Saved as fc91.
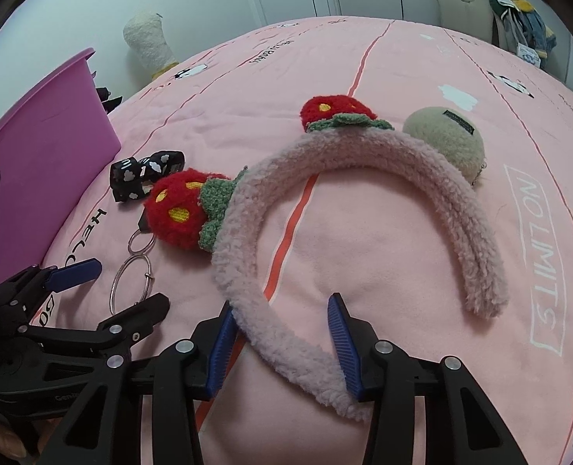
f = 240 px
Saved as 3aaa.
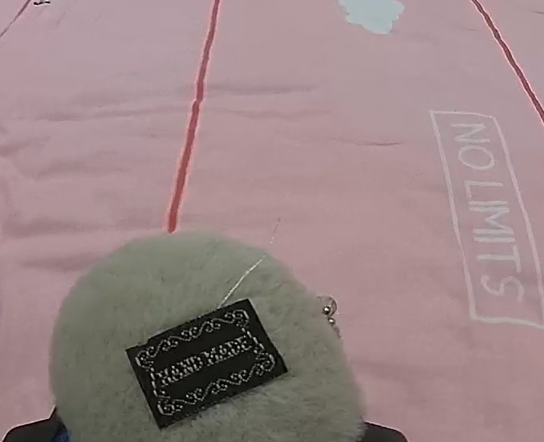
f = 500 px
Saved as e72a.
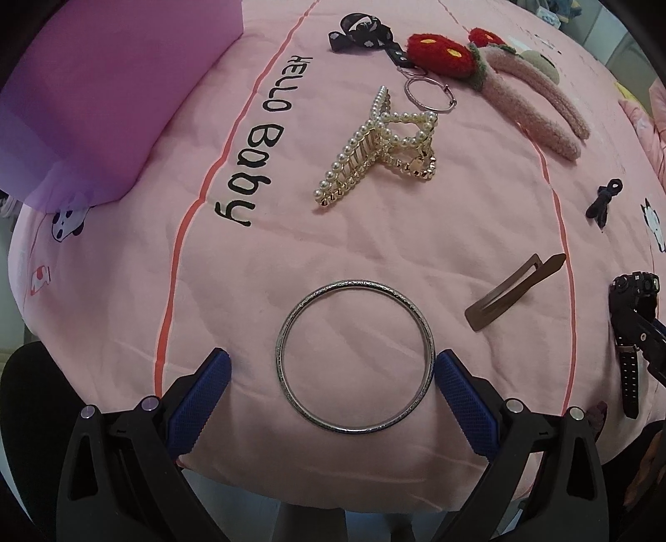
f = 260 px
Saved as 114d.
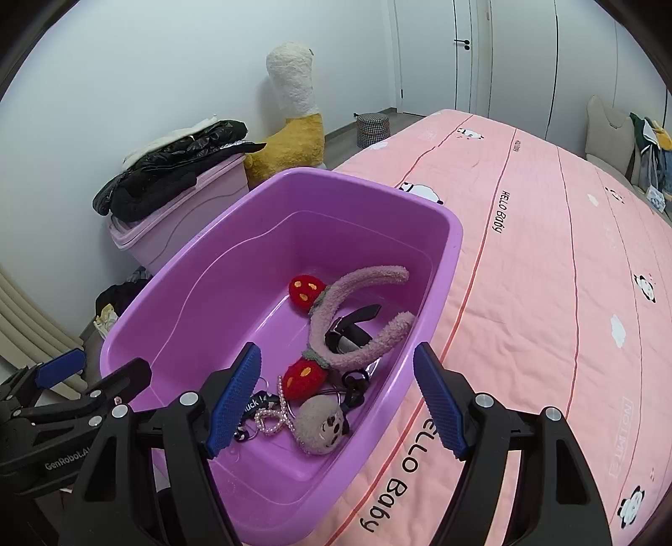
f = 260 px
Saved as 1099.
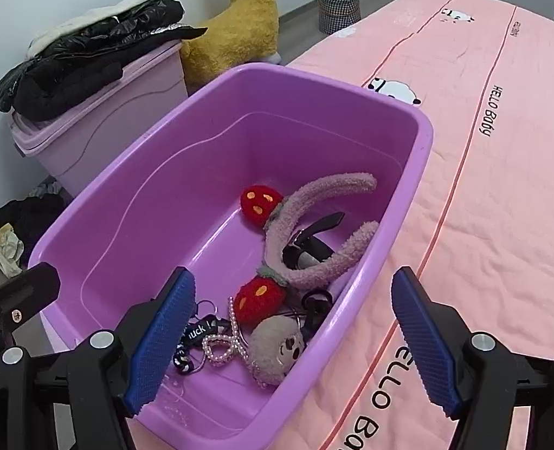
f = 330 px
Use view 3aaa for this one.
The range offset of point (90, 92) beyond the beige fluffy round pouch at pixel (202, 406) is 12 inches.
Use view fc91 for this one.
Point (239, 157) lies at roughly 8 inches from the camera.
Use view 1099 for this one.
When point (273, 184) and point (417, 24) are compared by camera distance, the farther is point (417, 24).
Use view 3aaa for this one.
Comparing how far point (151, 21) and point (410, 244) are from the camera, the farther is point (151, 21).
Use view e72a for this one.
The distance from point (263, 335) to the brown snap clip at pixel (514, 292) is 5 inches.
